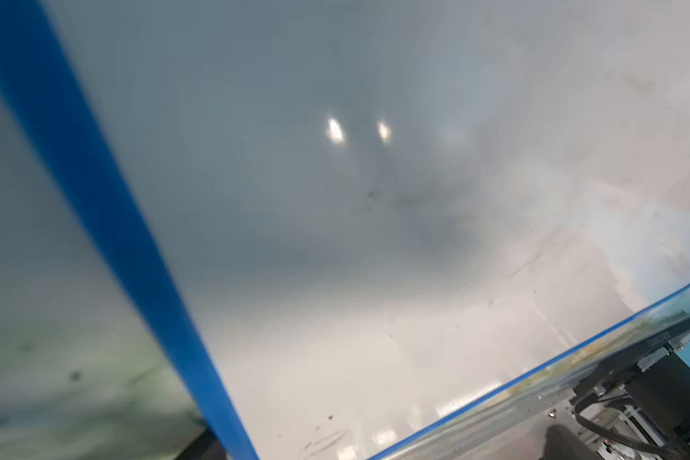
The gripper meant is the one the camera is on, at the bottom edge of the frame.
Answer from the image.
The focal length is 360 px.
1. So is the blue strip at (71,134) left of the fingers, or right of them?
a. right
b. left
b.
2. Up or down, and how much, to bring the fingers in line with the blue strip at (71,134) in the wrist camera picture?
a. 3.1 inches down
b. 3.1 inches up
b.
3. how far away is the blue strip at (71,134) from the camera in this shot
a. 3.2 inches
b. 7.0 inches
c. 15.1 inches
d. 1.5 inches
d.
